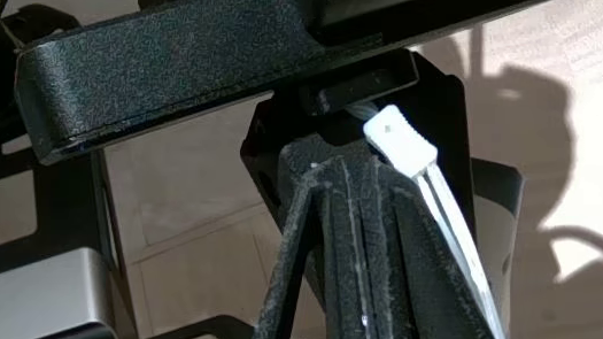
Comparing how far point <162, 184> and point <7, 328> are from the camera, the farther is point <162, 184>.
Point <401, 99> lies at roughly 0.138 m from the camera.
The distance from the camera to point <535, 94> is 0.335 m.
